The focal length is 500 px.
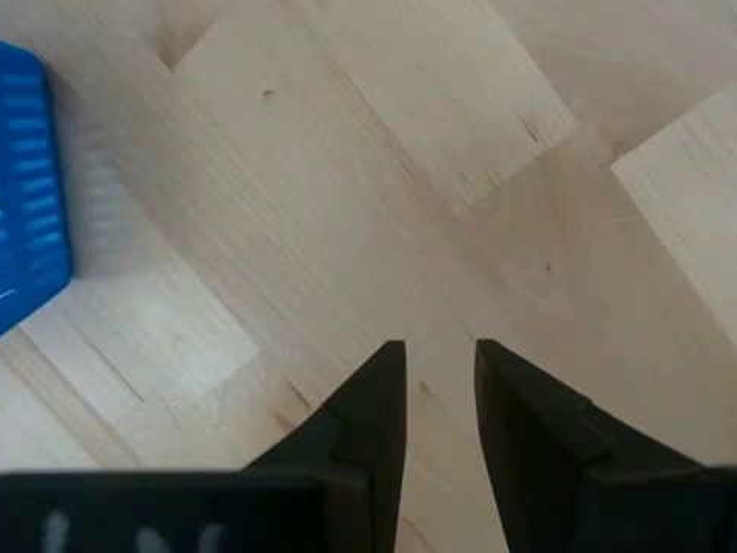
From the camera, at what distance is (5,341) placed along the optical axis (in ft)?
0.79

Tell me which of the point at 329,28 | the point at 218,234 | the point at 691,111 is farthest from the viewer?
the point at 218,234

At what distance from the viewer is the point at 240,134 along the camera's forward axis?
0.18 meters

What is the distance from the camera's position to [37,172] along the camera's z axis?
18.8cm

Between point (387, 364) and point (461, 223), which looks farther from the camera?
point (461, 223)

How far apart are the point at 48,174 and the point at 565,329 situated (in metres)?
0.20

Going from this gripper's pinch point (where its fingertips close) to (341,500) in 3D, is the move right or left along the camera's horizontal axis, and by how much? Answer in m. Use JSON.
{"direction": "left", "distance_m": 0.020}

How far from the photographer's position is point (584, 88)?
0.14 m

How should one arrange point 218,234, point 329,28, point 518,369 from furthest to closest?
point 218,234, point 329,28, point 518,369

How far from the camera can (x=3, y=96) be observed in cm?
17.0

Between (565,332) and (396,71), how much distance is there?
10.2 cm

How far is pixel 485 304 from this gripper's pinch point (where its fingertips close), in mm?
67

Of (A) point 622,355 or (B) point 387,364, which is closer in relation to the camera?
(B) point 387,364

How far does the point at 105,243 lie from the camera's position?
0.683 feet

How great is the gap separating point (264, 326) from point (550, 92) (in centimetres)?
13.1

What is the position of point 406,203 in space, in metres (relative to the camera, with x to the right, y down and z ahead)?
(0.013, -0.025, 0.168)

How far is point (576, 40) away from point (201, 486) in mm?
151

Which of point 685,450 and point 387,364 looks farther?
point 685,450

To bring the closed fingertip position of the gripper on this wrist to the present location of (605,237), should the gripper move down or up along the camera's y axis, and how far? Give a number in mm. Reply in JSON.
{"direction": "up", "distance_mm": 31}

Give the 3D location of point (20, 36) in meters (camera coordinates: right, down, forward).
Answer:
(-0.128, -0.089, 0.191)

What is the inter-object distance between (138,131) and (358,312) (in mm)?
105

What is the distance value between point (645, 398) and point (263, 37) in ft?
0.58

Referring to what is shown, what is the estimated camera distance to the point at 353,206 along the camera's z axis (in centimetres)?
17.3

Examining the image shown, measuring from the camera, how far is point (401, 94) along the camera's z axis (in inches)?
6.21

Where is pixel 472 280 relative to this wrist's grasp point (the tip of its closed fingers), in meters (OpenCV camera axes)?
(0.018, -0.018, 0.061)

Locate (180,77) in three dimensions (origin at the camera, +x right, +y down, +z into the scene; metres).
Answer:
(-0.065, -0.069, 0.178)

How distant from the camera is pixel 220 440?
22.2 centimetres
